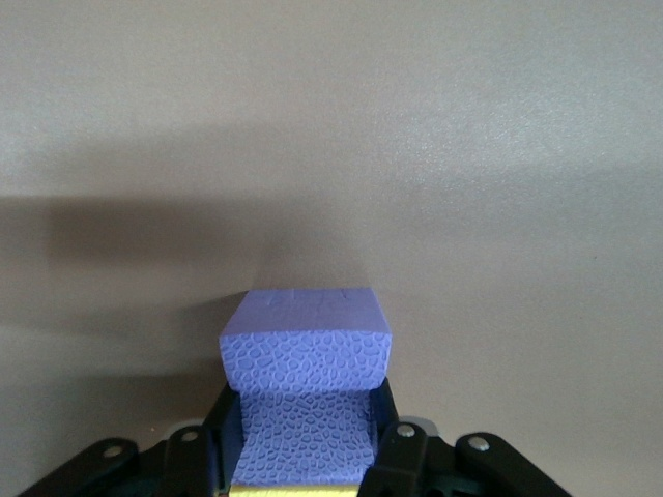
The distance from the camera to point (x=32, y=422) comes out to 8.0 inches.
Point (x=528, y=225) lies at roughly 7.5 inches from the camera.
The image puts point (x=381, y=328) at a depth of 5.6 inches.
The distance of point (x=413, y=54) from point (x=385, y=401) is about 5.7 inches.
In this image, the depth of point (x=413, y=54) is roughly 7.0 inches.
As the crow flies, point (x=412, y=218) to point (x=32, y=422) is 8.5 inches.
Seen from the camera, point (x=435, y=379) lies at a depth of 8.0 inches.
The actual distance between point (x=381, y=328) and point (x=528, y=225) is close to 3.9 inches.
